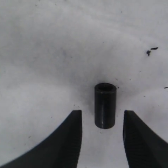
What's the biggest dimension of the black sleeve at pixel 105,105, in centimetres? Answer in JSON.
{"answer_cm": 3.7}
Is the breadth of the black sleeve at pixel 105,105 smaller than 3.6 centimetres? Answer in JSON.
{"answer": true}
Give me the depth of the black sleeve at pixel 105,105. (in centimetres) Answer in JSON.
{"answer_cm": 13.3}
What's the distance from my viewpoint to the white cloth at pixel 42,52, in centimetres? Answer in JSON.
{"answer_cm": 12.2}
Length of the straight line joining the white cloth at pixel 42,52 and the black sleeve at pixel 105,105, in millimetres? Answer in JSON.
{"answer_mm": 61}
